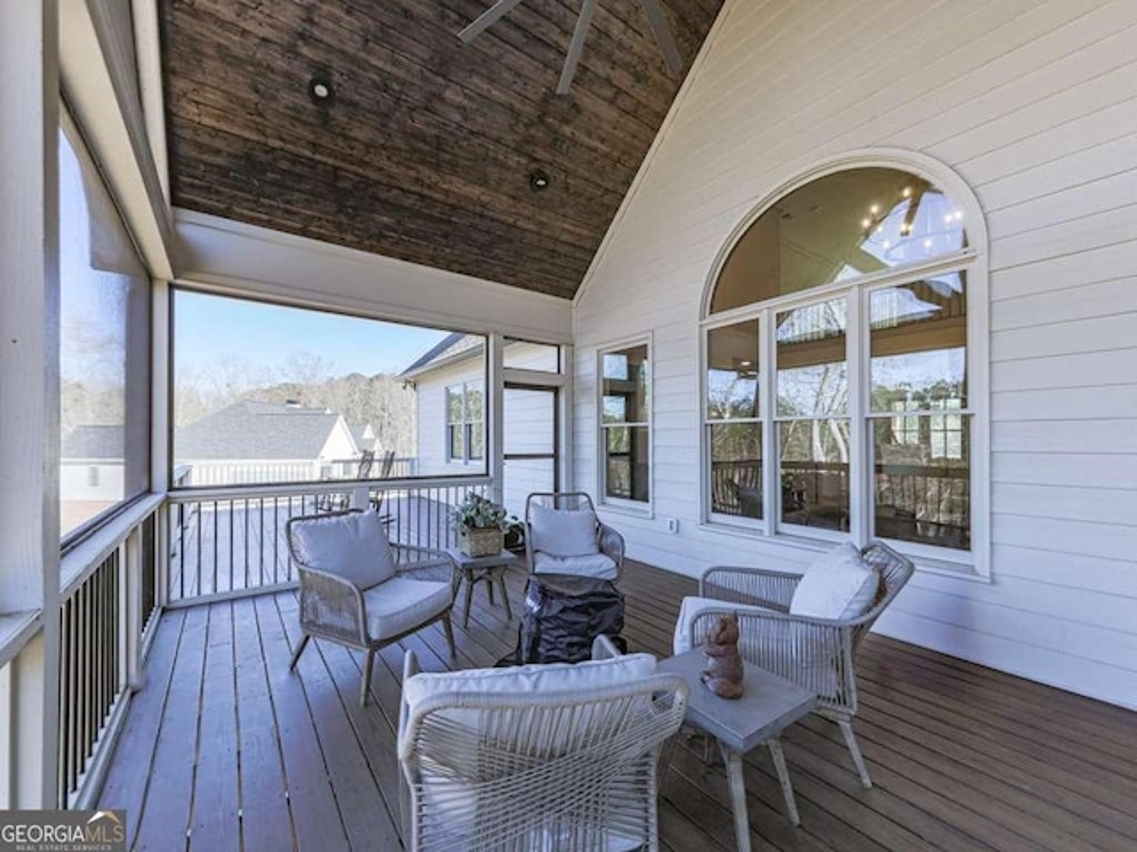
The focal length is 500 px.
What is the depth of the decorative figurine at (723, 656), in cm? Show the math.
Edge pixels: (724, 614), (724, 698)
True size ≈ 30.6 cm
Apparent size = 698 - 614 = 84 px
Depth = focal length × true size / apparent size = 500 × 30.6 / 84 = 182.1 cm
